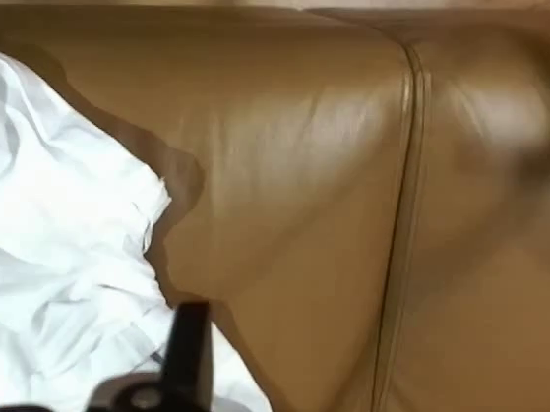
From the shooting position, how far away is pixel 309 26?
66.3 cm

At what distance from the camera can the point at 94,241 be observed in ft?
1.682

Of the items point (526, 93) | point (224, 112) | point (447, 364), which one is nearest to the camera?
point (224, 112)

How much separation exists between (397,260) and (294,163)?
0.525 ft

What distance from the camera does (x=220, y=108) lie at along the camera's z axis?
57.8 centimetres

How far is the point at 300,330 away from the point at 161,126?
9.01 inches

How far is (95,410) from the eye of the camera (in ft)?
0.386

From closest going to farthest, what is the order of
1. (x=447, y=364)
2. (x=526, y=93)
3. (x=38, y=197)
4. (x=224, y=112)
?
1. (x=38, y=197)
2. (x=224, y=112)
3. (x=526, y=93)
4. (x=447, y=364)

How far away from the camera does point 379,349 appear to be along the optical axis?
73.3cm

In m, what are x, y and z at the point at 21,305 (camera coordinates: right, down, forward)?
(-0.184, 0.072, 0.518)

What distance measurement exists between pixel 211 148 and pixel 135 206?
3.76 inches

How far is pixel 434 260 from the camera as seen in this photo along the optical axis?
697mm

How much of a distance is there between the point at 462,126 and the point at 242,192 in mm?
212

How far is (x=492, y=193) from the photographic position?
2.229 ft

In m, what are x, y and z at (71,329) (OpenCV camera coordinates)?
(-0.150, 0.091, 0.525)

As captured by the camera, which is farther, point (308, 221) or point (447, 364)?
point (447, 364)

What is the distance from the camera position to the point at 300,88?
60.1 cm

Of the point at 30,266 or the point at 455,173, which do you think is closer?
the point at 30,266

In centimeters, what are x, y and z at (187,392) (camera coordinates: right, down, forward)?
(-1.5, 3.2, 12.0)

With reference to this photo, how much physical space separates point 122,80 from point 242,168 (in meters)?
0.115

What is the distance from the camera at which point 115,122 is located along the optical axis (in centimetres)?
55.2

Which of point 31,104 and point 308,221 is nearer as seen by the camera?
point 31,104

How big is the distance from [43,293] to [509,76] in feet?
1.457
